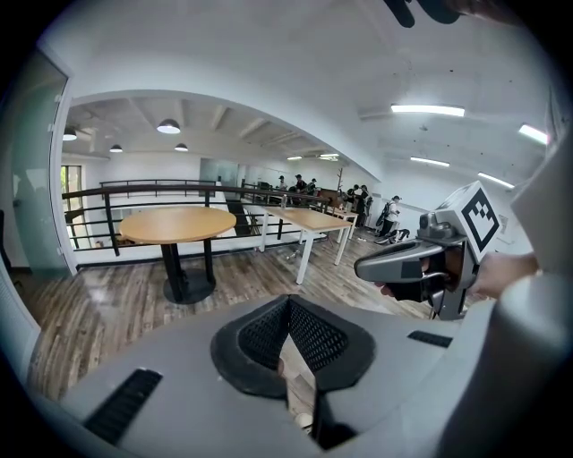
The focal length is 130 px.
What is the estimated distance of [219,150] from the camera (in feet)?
19.030

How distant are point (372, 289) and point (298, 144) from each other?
6.256 m

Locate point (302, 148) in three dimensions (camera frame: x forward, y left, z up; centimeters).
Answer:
(593.3, -72.1, 391.1)

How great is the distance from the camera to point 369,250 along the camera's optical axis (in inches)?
118.73

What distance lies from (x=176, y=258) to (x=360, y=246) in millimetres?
3662

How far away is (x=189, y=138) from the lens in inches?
185.54

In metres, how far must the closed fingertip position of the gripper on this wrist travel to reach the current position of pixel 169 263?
1.198

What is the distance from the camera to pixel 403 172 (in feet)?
13.811

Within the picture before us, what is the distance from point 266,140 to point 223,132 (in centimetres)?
219.4

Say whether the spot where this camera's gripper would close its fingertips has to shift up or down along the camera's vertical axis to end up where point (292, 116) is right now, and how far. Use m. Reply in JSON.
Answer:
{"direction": "up", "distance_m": 1.908}

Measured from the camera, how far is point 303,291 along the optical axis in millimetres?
1477

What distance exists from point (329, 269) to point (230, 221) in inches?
63.93

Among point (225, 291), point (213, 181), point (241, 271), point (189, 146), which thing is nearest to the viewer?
point (225, 291)

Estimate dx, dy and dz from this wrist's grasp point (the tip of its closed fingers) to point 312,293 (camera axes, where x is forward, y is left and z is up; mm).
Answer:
(1344, -277, -695)

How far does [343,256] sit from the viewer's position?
2532 mm

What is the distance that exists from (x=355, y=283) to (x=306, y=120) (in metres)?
2.822

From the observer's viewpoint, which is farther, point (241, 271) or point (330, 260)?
point (330, 260)

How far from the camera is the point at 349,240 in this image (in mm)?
3583

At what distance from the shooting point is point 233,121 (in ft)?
14.460

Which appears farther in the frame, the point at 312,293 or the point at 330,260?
the point at 330,260

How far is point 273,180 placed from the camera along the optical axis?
6.414 m

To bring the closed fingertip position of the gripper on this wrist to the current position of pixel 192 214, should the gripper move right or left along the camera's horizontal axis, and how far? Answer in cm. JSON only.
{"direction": "left", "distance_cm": 90.1}

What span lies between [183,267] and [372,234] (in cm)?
555.0

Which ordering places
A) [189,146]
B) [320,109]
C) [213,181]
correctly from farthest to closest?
[213,181]
[189,146]
[320,109]

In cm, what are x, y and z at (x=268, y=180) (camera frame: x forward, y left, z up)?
(644.0, 94.2, 241.8)

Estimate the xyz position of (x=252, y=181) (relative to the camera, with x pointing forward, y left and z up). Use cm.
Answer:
(662.9, 180.9, 246.9)

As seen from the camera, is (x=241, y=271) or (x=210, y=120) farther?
(x=210, y=120)
